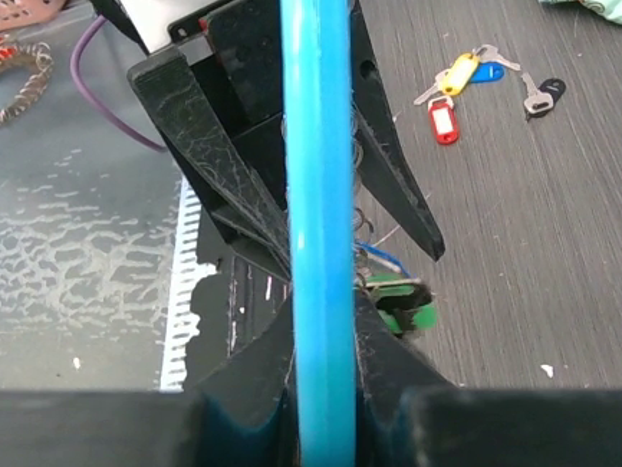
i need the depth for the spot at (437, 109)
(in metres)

0.541m

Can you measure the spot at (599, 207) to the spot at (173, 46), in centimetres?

37.0cm

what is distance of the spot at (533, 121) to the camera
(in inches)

19.9in

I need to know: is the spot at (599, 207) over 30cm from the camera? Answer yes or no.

yes

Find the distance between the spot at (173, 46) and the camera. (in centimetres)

22.0cm

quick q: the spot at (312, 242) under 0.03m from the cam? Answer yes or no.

no

